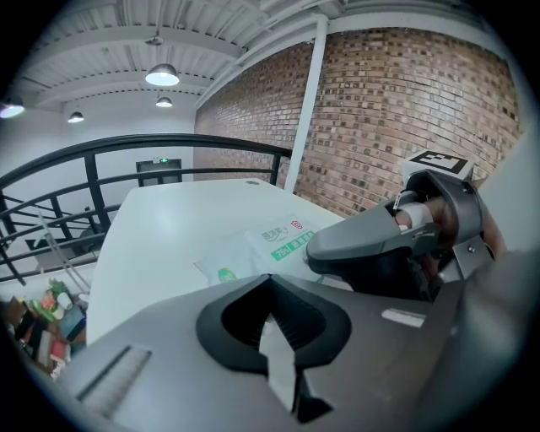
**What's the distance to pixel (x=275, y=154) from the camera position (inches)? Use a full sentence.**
In this image, the depth of pixel (x=275, y=154) is roughly 45.0 in.

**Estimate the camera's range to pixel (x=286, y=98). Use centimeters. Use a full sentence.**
Pixel (x=286, y=98) is at a depth of 115.5 cm.

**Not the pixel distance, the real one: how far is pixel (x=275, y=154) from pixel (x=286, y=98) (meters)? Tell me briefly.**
Straight-line distance, pixel (x=275, y=154) to pixel (x=286, y=98): 0.759 m.

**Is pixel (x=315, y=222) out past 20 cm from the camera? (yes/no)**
yes

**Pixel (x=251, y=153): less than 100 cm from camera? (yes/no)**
no

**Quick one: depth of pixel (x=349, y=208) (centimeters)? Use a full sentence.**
The distance between the lens and pixel (x=349, y=208) is 95.5 cm.

